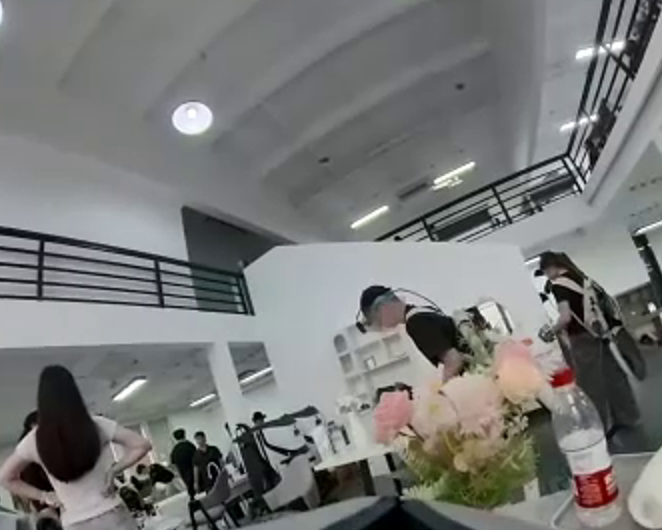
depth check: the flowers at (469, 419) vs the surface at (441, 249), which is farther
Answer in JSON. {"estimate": "surface at (441, 249)"}
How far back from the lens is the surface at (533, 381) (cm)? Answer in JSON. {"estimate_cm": 19}
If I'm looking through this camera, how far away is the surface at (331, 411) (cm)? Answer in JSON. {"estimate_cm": 390}
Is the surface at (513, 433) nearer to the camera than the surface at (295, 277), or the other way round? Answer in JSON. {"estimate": "surface at (513, 433)"}
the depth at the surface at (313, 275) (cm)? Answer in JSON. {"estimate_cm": 460}
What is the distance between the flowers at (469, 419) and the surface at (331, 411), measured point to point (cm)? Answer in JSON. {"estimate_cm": 415}
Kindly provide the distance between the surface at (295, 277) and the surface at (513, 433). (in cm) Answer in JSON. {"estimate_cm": 464}
